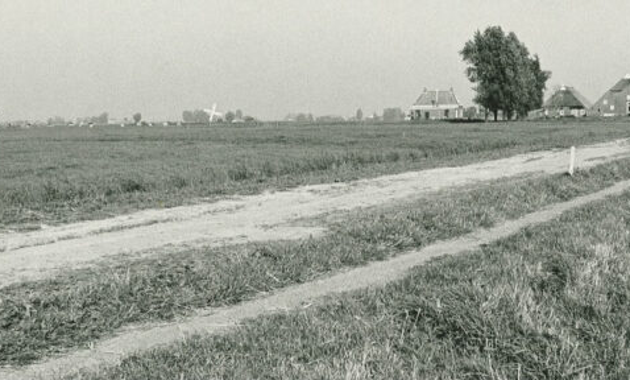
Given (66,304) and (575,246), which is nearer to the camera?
(66,304)

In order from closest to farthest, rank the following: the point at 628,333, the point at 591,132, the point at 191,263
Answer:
the point at 628,333 → the point at 191,263 → the point at 591,132

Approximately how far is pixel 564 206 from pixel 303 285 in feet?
34.6

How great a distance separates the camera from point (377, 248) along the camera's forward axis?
11710mm

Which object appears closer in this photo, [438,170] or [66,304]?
[66,304]

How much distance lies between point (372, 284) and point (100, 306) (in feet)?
11.3

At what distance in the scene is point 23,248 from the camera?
13180 mm

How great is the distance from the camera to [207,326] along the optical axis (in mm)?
7779

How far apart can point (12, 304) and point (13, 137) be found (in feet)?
251

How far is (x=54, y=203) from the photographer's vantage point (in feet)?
66.2

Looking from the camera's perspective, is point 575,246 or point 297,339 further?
point 575,246

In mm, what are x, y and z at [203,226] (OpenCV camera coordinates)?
(-2317, 791, 15157)

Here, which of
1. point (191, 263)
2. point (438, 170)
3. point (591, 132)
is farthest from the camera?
point (591, 132)

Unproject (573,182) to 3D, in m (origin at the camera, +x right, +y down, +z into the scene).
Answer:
(8.49, -0.23, 21.72)

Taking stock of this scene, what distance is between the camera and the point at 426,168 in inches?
1240

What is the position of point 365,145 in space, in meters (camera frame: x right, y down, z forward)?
(3.56, -2.96, 46.87)

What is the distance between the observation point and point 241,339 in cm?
686

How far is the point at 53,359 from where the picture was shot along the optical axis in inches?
268

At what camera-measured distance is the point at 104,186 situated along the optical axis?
75.8ft

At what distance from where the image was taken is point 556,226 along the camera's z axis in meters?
13.6

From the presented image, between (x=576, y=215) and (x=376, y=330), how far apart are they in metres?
9.99

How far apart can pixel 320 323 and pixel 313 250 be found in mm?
4081

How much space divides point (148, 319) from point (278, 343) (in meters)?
2.07
